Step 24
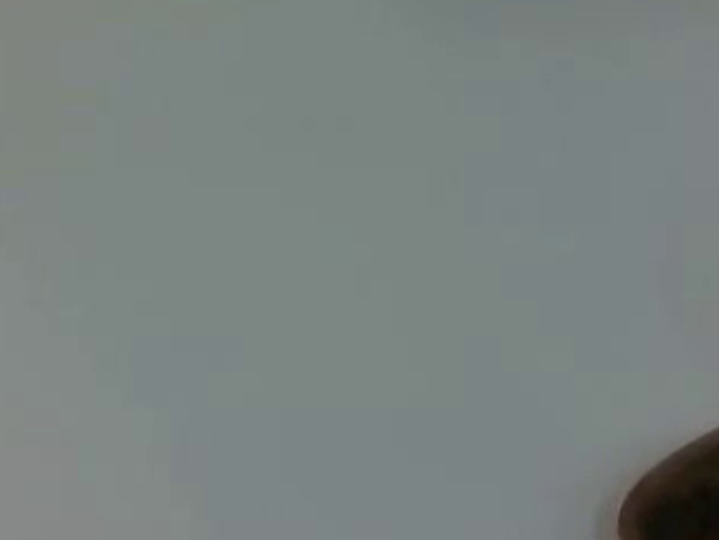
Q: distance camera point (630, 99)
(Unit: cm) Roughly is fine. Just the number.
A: 74
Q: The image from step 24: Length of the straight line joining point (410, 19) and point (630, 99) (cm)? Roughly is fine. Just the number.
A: 13
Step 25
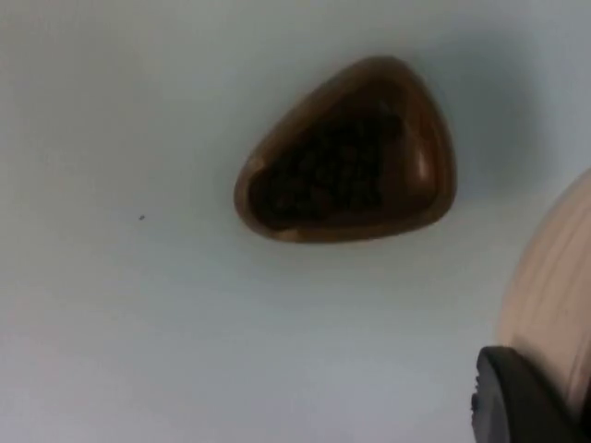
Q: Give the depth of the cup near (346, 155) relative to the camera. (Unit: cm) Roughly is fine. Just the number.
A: 24
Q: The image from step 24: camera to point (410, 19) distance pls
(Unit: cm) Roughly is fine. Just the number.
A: 77
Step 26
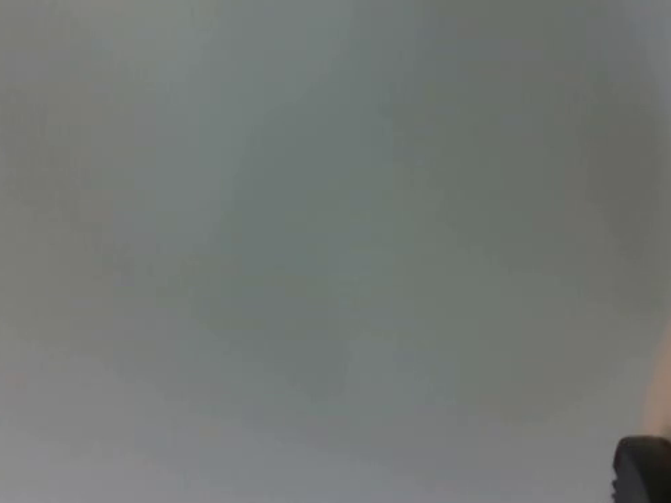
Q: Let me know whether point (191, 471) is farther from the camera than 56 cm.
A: No.
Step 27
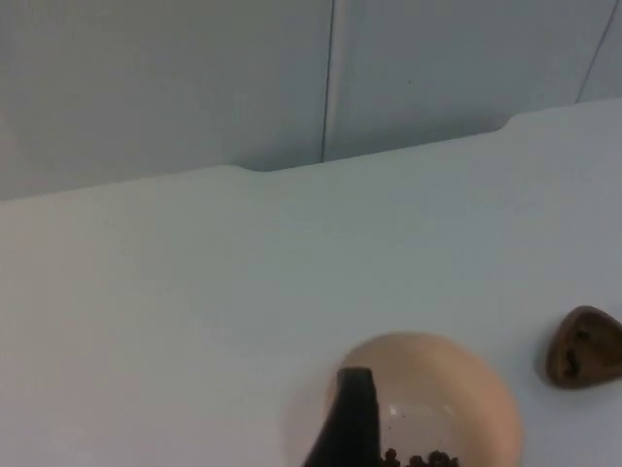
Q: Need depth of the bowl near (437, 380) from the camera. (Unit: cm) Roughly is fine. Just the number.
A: 50
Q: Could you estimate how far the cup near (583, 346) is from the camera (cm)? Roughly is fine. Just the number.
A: 57
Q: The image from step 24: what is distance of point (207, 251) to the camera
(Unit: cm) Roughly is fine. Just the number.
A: 63
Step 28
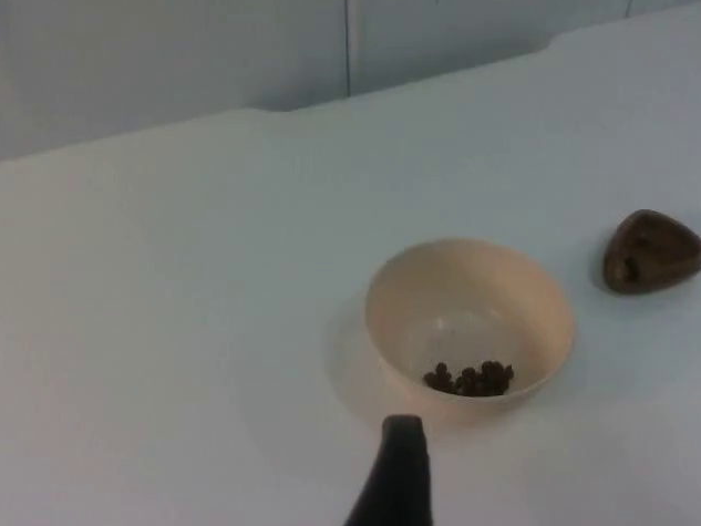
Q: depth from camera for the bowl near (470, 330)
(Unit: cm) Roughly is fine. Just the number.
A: 54
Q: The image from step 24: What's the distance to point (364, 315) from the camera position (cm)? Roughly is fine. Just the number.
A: 62
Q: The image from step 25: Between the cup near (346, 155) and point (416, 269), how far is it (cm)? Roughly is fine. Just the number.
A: 7
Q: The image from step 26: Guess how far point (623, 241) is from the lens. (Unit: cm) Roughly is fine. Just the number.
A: 27
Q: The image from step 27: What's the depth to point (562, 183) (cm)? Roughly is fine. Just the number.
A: 75
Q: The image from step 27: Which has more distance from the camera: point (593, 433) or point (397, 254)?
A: point (397, 254)
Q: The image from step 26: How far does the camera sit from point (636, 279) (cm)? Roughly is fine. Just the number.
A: 27
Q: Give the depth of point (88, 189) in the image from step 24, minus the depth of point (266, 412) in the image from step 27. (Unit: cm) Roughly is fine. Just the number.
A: 15
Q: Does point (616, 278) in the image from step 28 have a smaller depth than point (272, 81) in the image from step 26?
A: No.
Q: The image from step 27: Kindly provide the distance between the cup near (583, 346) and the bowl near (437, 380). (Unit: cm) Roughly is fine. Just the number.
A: 17
